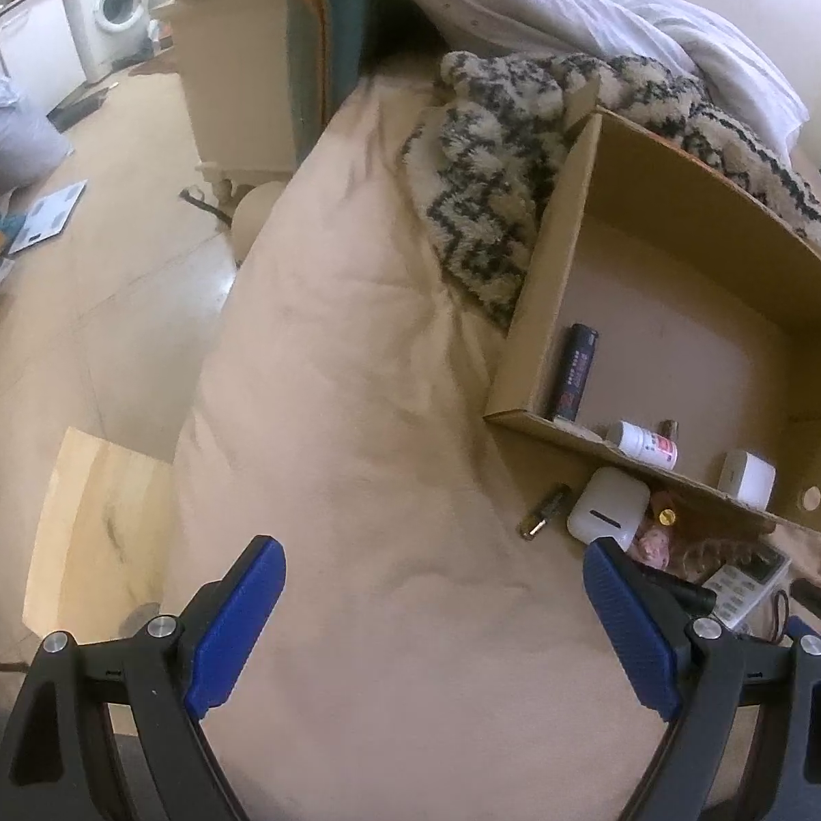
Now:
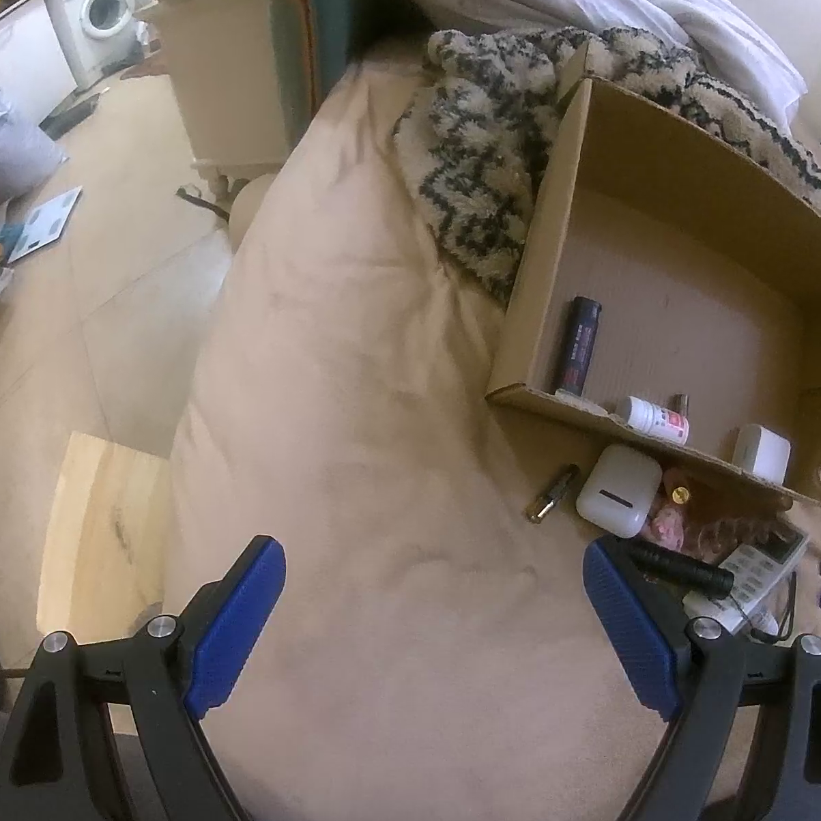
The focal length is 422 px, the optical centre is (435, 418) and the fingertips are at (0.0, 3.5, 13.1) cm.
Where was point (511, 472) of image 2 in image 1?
[506, 491]
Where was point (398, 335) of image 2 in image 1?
[402, 354]
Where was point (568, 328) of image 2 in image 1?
[565, 354]
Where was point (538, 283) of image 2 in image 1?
[541, 312]
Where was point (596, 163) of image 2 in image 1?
[600, 194]
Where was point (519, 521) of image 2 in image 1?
[513, 537]
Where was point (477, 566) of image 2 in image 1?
[472, 578]
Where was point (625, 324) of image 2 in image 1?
[620, 351]
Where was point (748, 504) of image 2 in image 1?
[732, 527]
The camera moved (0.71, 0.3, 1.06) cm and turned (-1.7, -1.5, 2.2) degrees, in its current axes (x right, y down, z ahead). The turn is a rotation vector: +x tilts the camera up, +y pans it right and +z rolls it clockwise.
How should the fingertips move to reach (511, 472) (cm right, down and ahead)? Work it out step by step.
Same point in image 1: (506, 491)
Lens distortion: small
With the camera's turn undone = (506, 491) rotated by (1.7, 1.5, -2.2) degrees = (520, 476)
Disparity in x = 520 − 511 = 9 px, too small to triangulate
Depth by eye ≈ 24.8 cm
Right of the camera = (x − centre x) × depth ÷ focal length = (511 − 435) × 24.8 ÷ 422 = 4.5 cm
Down from the camera = (y − centre y) × depth ÷ focal length = (472 − 418) × 24.8 ÷ 422 = 3.2 cm
From the fingertips = (right, down, depth) − fingertips = (4.5, 3.2, 24.8) − (0.0, 3.5, 13.1) = (4.5, -0.3, 11.7) cm
Is that point where the fingertips would close? no
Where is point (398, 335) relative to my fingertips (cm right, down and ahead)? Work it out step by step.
Same point in image 1: (402, 354)
Lens distortion: small
With the camera's turn undone = (402, 354) rotated by (1.7, 1.5, -2.2) degrees = (410, 342)
Disparity in x = 410 − 398 = 12 px
Pixels from centre = 410 − 435 = -25 px
Depth = (focal length × move right − pixels from centre × move ahead) ÷ disparity = (422 × 0.71 − (-25) × 1.06) ÷ 12 = (299.62 − (-26.5)) ÷ 12 = 326.12 ÷ 12 = 27.2 cm
Right of the camera = (x − centre x) × depth ÷ focal length = (398 − 435) × 27.2 ÷ 422 = -2.4 cm
Down from the camera = (y − centre y) × depth ÷ focal length = (335 − 418) × 27.2 ÷ 422 = -5.3 cm
From the fingertips = (right, down, depth) − fingertips = (-2.4, -5.3, 27.2) − (0.0, 3.5, 13.1) = (-2.4, -8.8, 14.1) cm
Is that point where the fingertips would close? no
